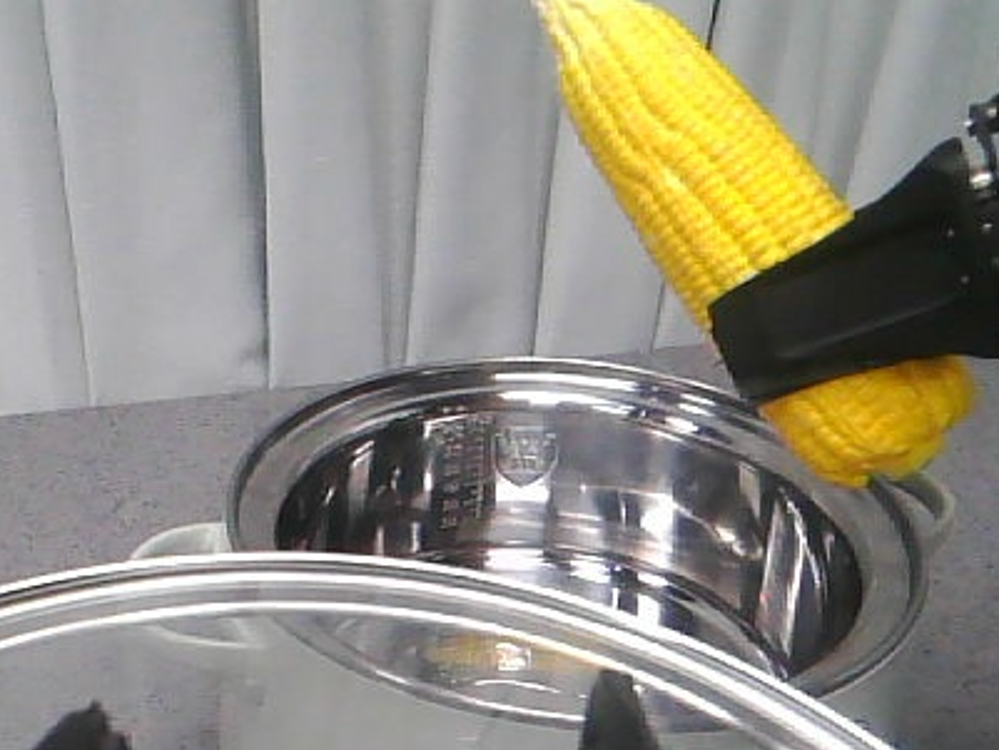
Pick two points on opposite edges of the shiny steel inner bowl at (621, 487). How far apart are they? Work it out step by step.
Actual size ≈ 23.2 cm
Edges: (284, 420), (922, 579)
Size in pixels = √((922 - 284)² + (579 - 420)²) = 658 px
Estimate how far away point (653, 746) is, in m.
0.113
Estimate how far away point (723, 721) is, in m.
0.197
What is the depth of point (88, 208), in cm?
70.6
